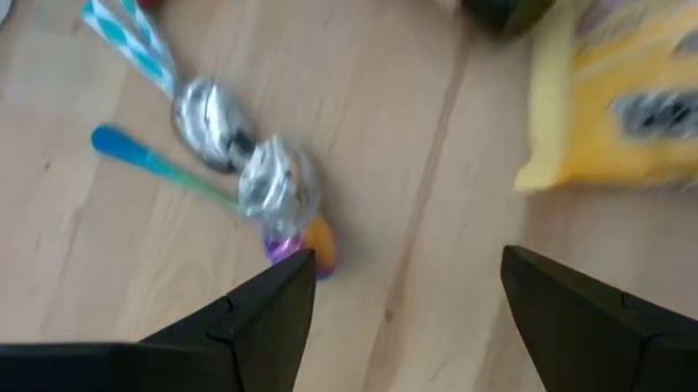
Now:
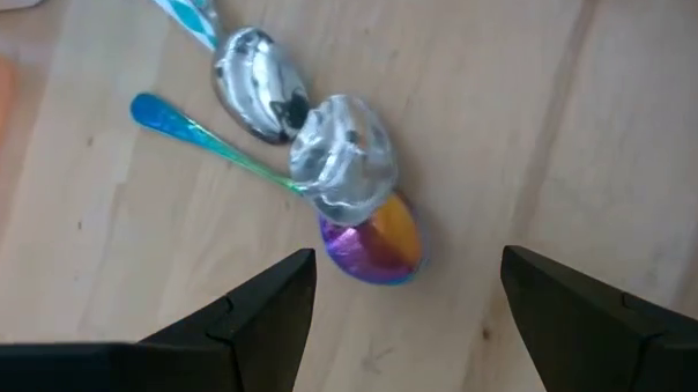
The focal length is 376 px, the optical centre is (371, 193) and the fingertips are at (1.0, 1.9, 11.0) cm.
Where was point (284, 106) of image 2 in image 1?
[231, 143]
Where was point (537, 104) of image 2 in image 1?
[423, 149]
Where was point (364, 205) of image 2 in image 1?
[296, 224]
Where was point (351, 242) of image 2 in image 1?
[286, 253]
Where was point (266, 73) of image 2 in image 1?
[216, 116]
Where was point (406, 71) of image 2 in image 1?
[330, 118]
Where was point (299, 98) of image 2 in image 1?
[244, 137]
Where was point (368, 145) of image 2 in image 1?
[299, 178]
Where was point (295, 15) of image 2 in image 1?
[241, 70]
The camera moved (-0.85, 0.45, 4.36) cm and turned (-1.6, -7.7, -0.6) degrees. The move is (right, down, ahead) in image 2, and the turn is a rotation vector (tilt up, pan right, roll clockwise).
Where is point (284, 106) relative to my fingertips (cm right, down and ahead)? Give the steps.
Same point in image 1: (231, 143)
Lens distortion: small
Without the rotation = (231, 143) rotated by (1.6, 7.7, 0.6) degrees = (286, 133)
Disparity in y = 133 - 106 = 27 px
Pixels from centre = 133 - 193 = -60 px
Depth = (focal length · move down - pixels from centre · move ahead) / disparity = (376 · 0.45 - (-60) · 4.36) / 27 = (169.2 - (-261.6)) / 27 = 430.8 / 27 = 16.0 cm
Right of the camera = (x - centre x) · depth / focal length = (284 - 371) · 16.0 / 376 = -3.7 cm
Down from the camera = (y - centre y) · depth / focal length = (106 - 193) · 16.0 / 376 = -3.7 cm
Offset = (right, down, depth) - fingertips = (-3.7, -3.7, 16.0) - (1.0, 1.9, 11.0) = (-4.7, -5.6, 5.0) cm
Between the fingers? no
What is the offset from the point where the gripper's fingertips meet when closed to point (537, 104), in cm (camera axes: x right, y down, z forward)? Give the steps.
Same point in image 1: (423, 149)
Lens distortion: small
Without the rotation = (423, 149) rotated by (1.6, 7.7, 0.6) degrees = (477, 138)
Disparity in x = 477 - 537 = -60 px
Pixels from centre = 477 - 371 = 106 px
Depth = (focal length · move right - pixels from centre · move ahead) / disparity = (376 · (-0.85) - 106 · 4.36) / (-60) = (-319.6 - 462.16) / (-60) = -781.76 / (-60) = 13.0 cm
Right of the camera = (x - centre x) · depth / focal length = (537 - 371) · 13.0 / 376 = 5.7 cm
Down from the camera = (y - centre y) · depth / focal length = (104 - 193) · 13.0 / 376 = -3.1 cm
Offset = (right, down, depth) - fingertips = (5.7, -3.1, 13.0) - (1.0, 1.9, 11.0) = (4.7, -5.0, 2.0) cm
Between the fingers? no
